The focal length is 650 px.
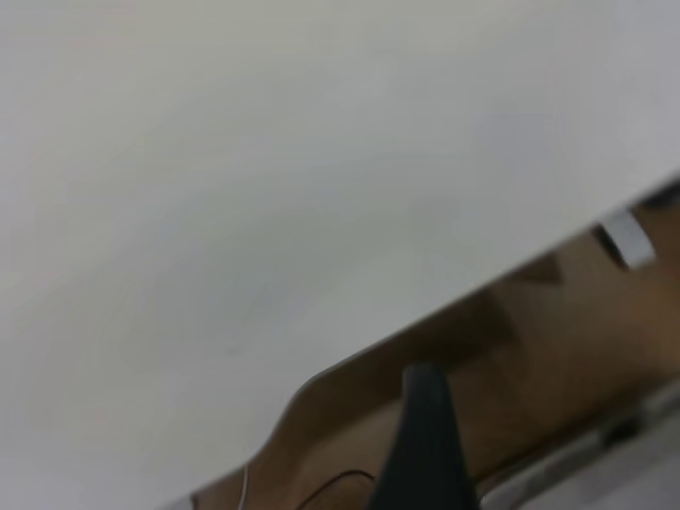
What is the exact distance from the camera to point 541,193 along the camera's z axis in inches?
15.60

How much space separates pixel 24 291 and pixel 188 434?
0.13 meters

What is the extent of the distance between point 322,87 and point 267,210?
0.09m

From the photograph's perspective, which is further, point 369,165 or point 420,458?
point 369,165

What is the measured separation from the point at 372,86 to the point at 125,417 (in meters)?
0.25

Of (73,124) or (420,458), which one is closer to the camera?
(420,458)

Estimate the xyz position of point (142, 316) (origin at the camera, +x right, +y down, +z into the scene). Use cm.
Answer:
(-11.6, 3.1, 37.2)

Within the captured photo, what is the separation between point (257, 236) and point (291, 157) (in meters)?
0.06

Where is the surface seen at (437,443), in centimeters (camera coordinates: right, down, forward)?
(1.3, 2.7, 9.6)

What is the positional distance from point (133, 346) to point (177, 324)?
0.03m

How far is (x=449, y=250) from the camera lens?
0.39 meters

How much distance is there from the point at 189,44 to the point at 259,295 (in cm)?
17.5

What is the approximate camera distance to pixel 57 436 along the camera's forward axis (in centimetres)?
35.0

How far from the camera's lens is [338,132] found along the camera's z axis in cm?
41.3

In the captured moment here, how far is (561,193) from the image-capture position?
15.65 inches

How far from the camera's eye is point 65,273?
379 millimetres

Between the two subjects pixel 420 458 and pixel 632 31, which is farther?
pixel 632 31

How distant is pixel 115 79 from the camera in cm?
41.7

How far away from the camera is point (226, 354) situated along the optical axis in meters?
0.37

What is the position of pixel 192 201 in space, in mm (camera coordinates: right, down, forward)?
(-94, -37, 396)

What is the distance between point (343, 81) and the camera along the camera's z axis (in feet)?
1.38
